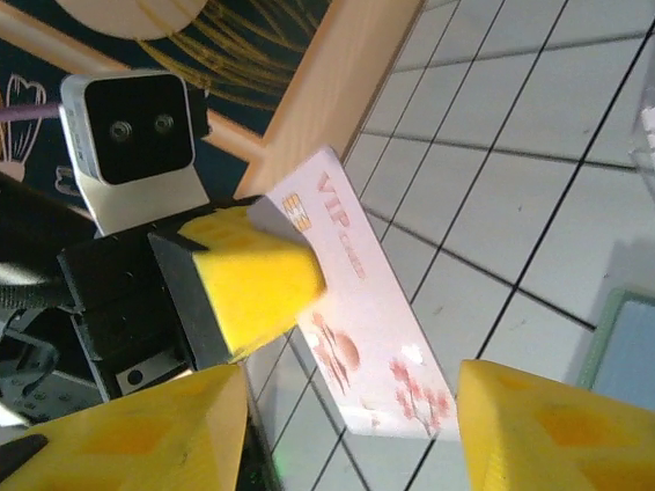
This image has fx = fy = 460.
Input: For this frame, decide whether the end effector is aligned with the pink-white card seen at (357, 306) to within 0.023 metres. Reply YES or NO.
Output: YES.
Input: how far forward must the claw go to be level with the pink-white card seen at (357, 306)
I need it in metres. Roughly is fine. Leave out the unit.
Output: 0.04
